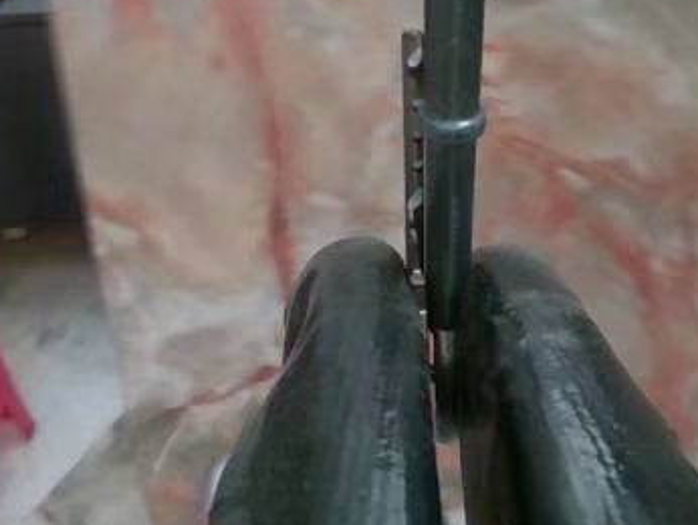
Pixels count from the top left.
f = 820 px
In the real scene, the point at column 523, row 451 and the point at column 305, row 338 are separated by 2 centimeters, point to point.
Taking depth into account, the key seen at column 446, row 122 and the point at column 386, row 378 are 3 centimeters apart.
The picture puts the point at column 386, row 378 at a depth of 7 centimeters.
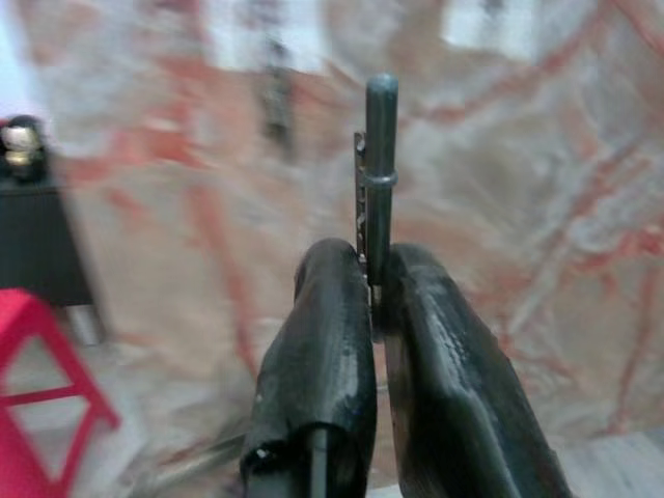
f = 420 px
In the real scene, the thin dark metal key seen at column 379, row 167 and the point at column 132, row 276 are separated by 40 centimeters, point to point.
Taking depth into account, the point at column 576, row 200 and the point at column 170, row 203 are 47 centimeters apart.
The picture puts the thin dark metal key seen at column 379, row 167 at a depth of 8 centimeters.
